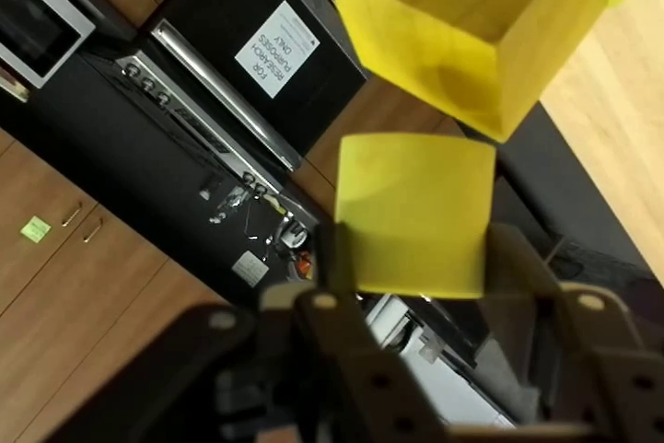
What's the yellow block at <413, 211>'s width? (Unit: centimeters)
3.7 centimeters
